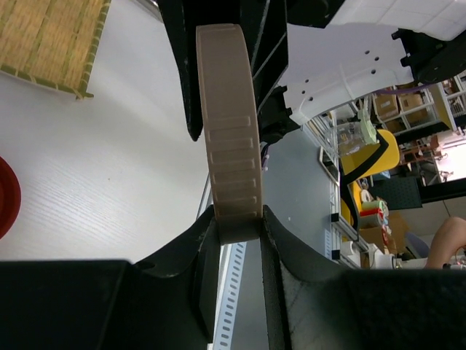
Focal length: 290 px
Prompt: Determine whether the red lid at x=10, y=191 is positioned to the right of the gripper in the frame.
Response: no

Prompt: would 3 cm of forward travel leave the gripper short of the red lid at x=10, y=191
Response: yes

